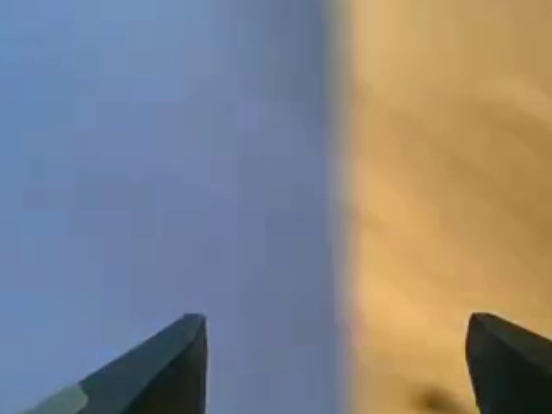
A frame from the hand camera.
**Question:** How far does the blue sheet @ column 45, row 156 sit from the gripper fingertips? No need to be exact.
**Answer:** 0.09m

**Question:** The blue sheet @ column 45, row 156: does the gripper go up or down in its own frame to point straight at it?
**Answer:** up

